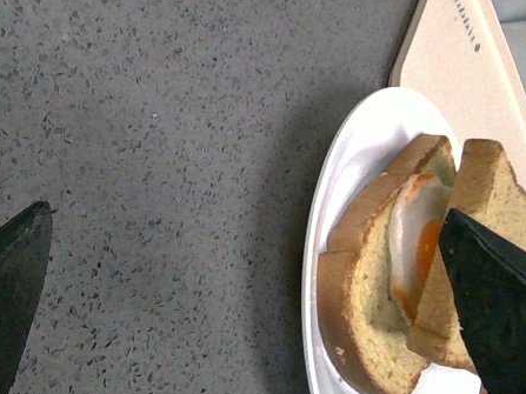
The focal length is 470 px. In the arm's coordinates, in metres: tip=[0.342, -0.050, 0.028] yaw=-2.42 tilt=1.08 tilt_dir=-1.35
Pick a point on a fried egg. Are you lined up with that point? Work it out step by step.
Fried egg: pixel (411, 241)
Where the gripper would land if lowered straight down: (61, 259)
Gap right in the picture ≈ 0.186 m
Gap up in the picture ≈ 0.023 m
Picture right, in the arm's axes = (cos(yaw), sin(yaw)) = (cos(-2.42), sin(-2.42)) = (-0.751, -0.661)
Picture up, in the arm's axes = (-sin(yaw), cos(yaw)) = (0.661, -0.751)
Move = gap right * picture right + gap up * picture up = 0.186 * (-0.751, -0.661) + 0.023 * (0.661, -0.751) = (-0.124, -0.140) m
Target = tip + move = (0.342, -0.050) + (-0.124, -0.140) = (0.218, -0.190) m
Length of the move = sqrt((-0.124)^2 + (-0.140)^2) = 0.187 m
Lined up (within 0.02 m)? 0.187 >= 0.02, so no
